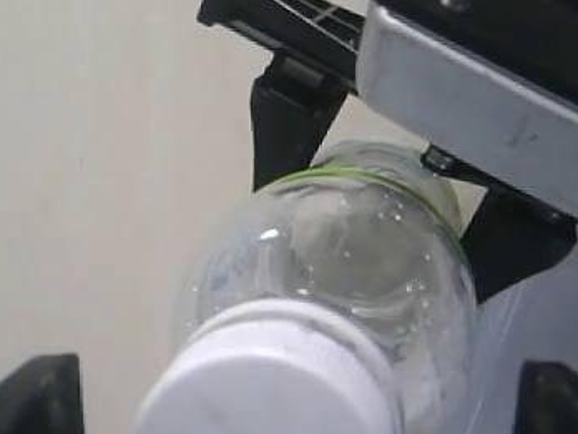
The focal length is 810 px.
In the real scene, pixel (273, 178) and pixel (230, 122) are separated by 13.8cm, point to point.
The distance from the camera to pixel (230, 122) is 38.2cm.
Of pixel (92, 203) and pixel (548, 69), the shallower in depth is pixel (548, 69).
Pixel (288, 93) is farther from the camera than pixel (439, 326) by 9.0cm.
